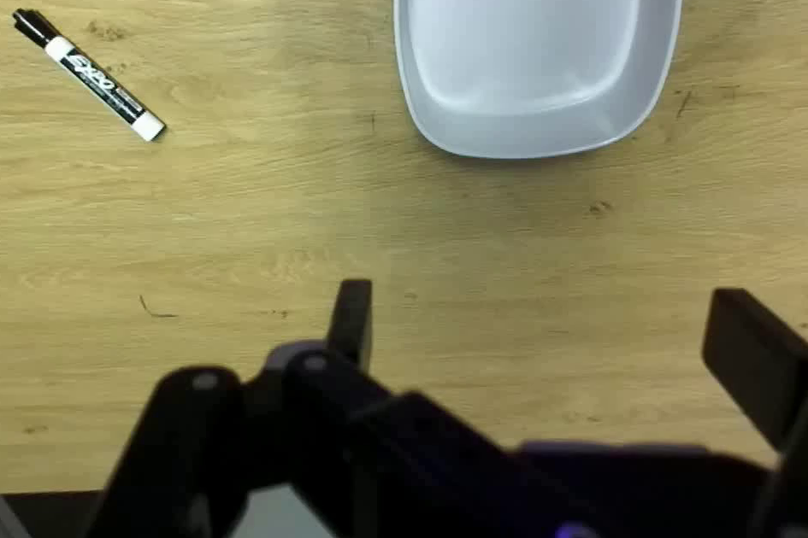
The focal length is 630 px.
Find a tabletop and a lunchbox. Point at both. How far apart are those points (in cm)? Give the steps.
Tabletop: pixel (242, 221), depth: about 54.3 cm
Lunchbox: pixel (533, 34), depth: about 45.0 cm
Gap in the image plane: about 26.7 cm
Depth gap = 54.3 - 45.0 = 9.3 cm
Straight-line distance = sqrt(gap in the image plane^2 + depth gap^2) = sqrt(26.7^2 + 9.3^2) = 28.3 cm
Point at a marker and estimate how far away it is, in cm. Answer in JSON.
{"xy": [89, 77], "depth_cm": 46.8}
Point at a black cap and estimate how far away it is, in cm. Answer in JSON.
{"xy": [34, 27], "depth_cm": 44.8}
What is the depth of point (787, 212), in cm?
53.5
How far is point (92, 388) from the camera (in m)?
0.653
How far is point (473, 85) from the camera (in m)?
0.470
